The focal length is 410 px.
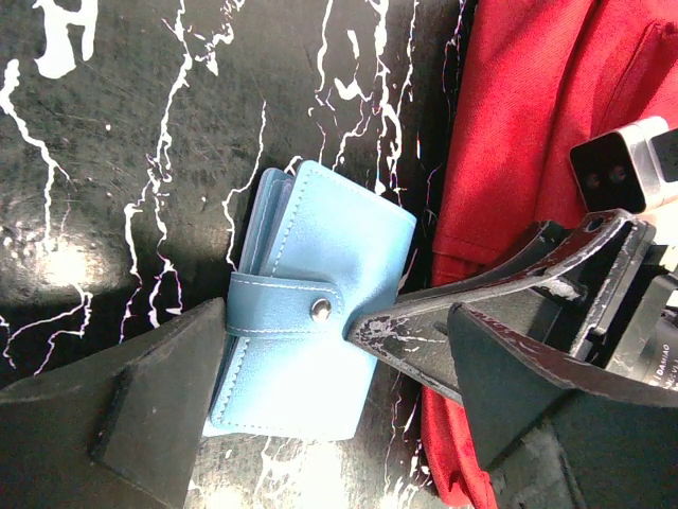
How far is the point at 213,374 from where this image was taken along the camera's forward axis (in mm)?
137

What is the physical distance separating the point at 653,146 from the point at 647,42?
7.5 cm

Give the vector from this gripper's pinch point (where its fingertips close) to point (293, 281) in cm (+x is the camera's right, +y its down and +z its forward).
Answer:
(-1.5, -1.1, 0.2)

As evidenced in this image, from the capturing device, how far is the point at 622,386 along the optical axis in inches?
3.02

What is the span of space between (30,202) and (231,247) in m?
0.063

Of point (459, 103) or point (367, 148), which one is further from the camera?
point (459, 103)

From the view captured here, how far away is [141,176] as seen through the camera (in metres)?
0.127

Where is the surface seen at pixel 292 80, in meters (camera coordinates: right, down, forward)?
(-0.019, -0.070, 0.163)

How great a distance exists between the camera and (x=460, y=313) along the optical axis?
0.139 metres

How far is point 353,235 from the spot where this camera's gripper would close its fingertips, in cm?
3.4

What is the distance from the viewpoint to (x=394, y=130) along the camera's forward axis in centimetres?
21.3

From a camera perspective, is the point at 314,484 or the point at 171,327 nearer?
the point at 171,327

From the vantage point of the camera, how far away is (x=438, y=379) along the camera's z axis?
0.174 meters

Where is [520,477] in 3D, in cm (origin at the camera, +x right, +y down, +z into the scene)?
(4.0, 4.9, 9.0)

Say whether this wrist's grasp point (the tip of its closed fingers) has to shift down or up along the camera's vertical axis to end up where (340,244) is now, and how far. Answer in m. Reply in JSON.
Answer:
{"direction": "up", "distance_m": 0.025}

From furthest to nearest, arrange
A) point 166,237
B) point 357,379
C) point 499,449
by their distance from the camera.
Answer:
1. point 357,379
2. point 166,237
3. point 499,449

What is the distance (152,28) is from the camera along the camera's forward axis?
123 millimetres

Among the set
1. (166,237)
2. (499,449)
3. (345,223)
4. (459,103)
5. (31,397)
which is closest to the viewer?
(31,397)

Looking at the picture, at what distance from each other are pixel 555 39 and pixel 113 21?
20.6 centimetres

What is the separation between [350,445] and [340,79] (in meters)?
0.186

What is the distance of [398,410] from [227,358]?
144 mm

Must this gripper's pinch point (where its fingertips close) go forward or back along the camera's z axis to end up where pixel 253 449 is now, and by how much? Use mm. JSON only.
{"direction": "forward", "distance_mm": 26}

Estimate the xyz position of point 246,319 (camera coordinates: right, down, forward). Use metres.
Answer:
(-0.033, 0.022, 0.146)

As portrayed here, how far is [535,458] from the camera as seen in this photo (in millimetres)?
84

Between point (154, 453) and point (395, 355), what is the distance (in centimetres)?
10.5

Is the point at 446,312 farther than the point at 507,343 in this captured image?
Yes

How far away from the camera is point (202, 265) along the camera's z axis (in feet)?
0.479
